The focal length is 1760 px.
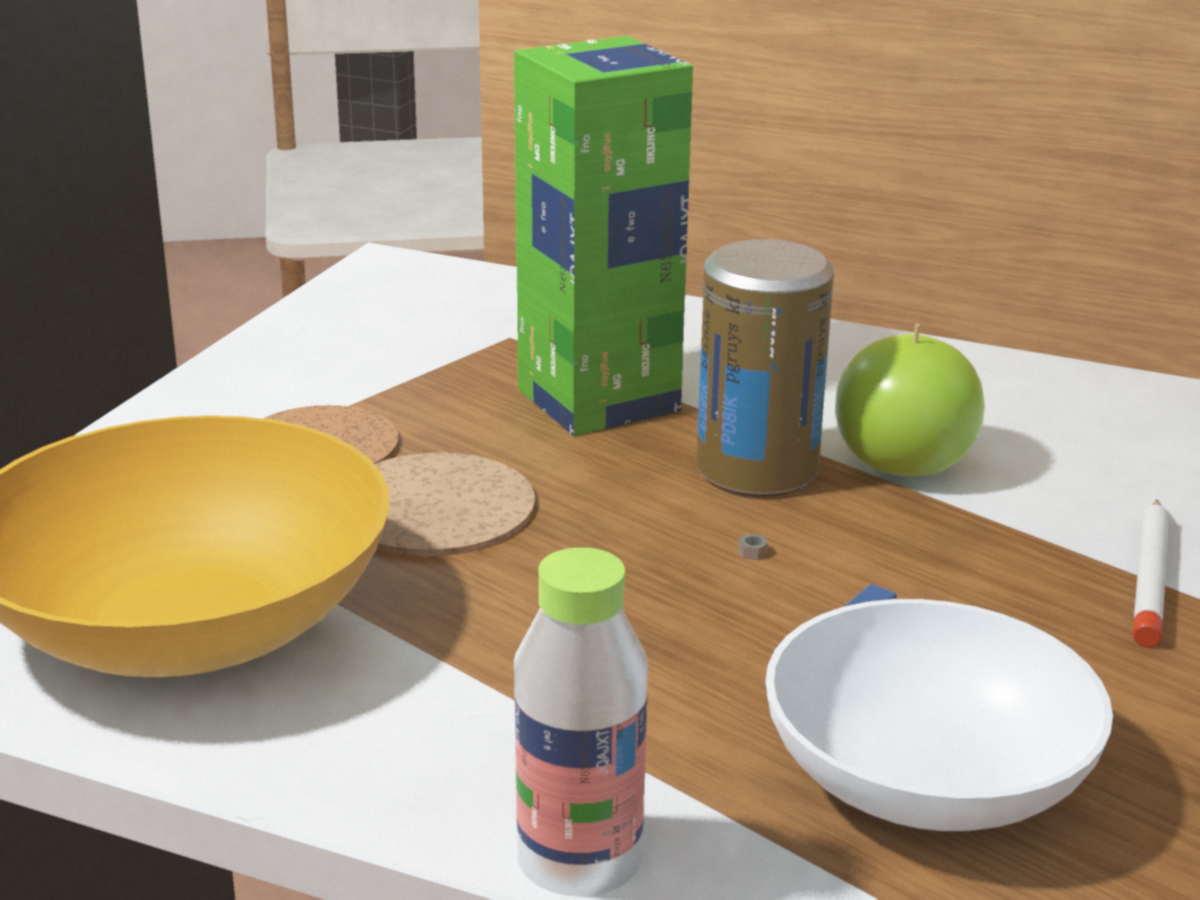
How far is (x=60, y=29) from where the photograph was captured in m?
1.187

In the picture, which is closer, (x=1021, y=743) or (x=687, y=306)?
(x=1021, y=743)

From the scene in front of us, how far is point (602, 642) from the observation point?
24.05 inches

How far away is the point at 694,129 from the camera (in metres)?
1.348

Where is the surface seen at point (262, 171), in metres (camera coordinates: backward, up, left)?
(-3.539, 0.560, 0.679)

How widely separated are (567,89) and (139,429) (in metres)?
0.275

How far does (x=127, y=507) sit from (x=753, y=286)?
0.326 metres

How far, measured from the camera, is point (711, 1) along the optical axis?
129.9cm

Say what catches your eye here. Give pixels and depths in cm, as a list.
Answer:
- nut [753,546]: 86.6 cm
- bottle [580,730]: 61.6 cm

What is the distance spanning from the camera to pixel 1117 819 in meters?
0.693

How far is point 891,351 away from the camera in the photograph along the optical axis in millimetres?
919

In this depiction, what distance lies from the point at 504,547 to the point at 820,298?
201 mm

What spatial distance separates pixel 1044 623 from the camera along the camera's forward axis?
819 millimetres

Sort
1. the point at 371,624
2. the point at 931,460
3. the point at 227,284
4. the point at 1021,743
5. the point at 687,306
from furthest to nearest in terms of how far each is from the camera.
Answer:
the point at 227,284 > the point at 687,306 > the point at 931,460 > the point at 371,624 > the point at 1021,743

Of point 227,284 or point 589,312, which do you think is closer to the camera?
point 589,312

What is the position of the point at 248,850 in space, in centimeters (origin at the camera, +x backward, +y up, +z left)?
(-69.4, -15.8, 13.9)

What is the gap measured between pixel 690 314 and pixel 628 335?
6.97 inches

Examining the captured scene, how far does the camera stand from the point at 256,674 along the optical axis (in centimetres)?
77.6
